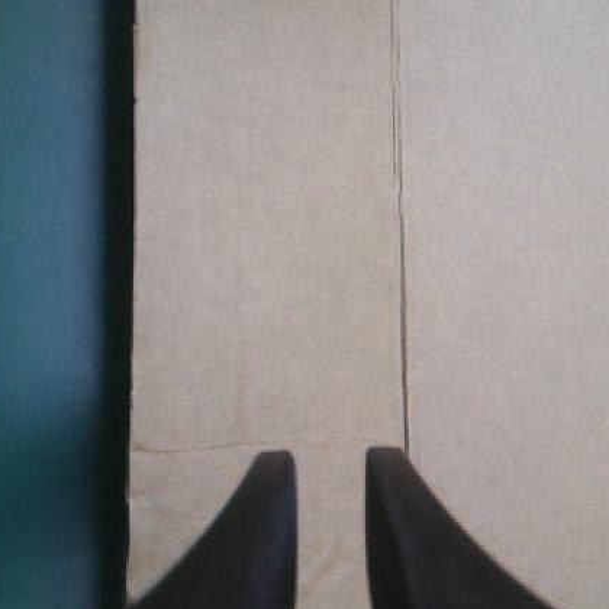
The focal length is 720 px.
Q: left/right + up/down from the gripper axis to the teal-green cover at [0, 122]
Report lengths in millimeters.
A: 84 mm left; 52 mm up
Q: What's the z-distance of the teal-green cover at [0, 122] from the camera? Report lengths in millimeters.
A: approx. 186 mm
